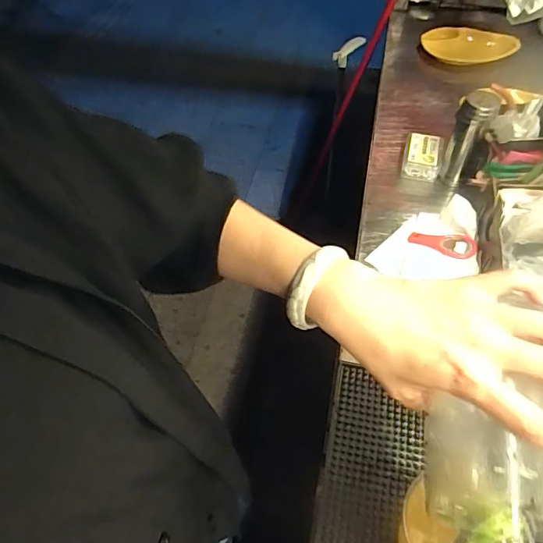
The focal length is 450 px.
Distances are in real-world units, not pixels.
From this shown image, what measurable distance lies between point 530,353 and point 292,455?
559 mm

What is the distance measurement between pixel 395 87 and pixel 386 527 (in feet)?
2.502

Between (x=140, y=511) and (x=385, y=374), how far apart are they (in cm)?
17.2

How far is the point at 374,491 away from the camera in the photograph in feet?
1.550

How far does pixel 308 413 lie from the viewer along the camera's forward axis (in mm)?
775

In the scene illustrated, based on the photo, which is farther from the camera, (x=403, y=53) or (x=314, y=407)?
(x=403, y=53)

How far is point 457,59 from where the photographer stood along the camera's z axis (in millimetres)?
902

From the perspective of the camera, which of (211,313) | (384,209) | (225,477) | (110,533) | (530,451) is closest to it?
(110,533)

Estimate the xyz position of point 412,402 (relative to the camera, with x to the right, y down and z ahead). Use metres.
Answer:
(0.100, 0.093, 0.321)

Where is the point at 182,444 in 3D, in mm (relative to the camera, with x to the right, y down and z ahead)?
(-63, 123, 323)

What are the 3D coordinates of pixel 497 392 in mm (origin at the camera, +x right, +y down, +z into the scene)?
(133, 71, 266)

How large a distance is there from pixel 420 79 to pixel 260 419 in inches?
28.04

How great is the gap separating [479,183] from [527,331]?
434 millimetres

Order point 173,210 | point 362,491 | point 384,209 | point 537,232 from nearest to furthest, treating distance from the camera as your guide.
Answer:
1. point 173,210
2. point 362,491
3. point 537,232
4. point 384,209

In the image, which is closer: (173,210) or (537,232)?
(173,210)

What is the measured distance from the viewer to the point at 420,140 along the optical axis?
742 millimetres

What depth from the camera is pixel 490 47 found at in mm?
921

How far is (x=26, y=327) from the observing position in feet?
0.667

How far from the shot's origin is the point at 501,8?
1018 mm

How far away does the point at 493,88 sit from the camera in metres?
0.714

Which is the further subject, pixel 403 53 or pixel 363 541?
pixel 403 53

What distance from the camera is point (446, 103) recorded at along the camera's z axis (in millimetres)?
841

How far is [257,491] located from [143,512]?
516mm
